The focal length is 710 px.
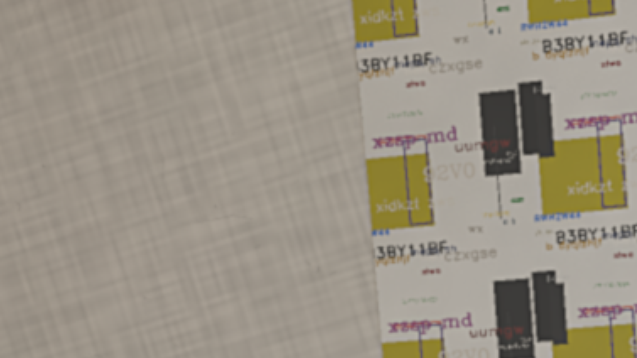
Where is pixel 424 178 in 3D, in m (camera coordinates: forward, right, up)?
(0.238, 0.035, 0.000)

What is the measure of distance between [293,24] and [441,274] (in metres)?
0.096

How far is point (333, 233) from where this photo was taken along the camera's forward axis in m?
0.238

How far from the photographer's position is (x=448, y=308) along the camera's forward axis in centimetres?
23.8

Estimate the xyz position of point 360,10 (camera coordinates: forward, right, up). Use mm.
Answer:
(237, 13, 55)

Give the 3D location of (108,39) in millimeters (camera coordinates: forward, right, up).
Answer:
(237, -70, 47)

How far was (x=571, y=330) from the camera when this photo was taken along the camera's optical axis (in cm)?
23.9

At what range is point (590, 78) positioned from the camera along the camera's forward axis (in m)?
0.238

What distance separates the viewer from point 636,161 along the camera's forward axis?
0.782 feet

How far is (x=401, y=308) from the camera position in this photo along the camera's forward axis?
9.38 inches

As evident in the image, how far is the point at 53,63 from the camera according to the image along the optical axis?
23.7 centimetres

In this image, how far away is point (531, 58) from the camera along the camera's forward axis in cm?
23.8

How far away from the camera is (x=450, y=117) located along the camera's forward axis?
0.238 metres
